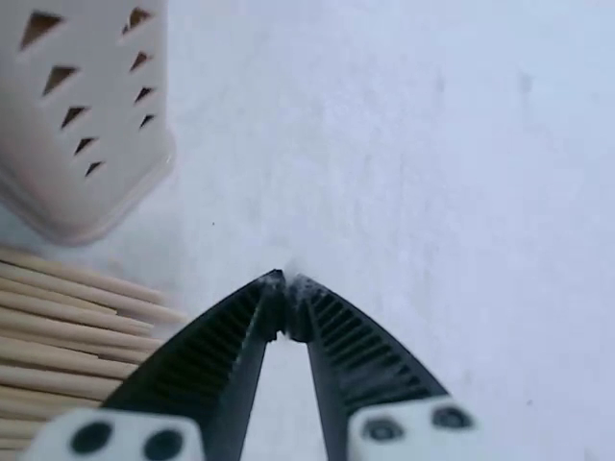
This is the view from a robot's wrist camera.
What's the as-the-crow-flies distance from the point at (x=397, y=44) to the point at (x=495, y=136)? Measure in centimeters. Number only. 8.8
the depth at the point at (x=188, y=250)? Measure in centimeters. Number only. 20.3
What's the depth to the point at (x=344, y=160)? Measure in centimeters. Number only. 24.2
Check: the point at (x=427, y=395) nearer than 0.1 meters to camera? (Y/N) Y.
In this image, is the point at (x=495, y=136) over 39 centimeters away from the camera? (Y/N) N.
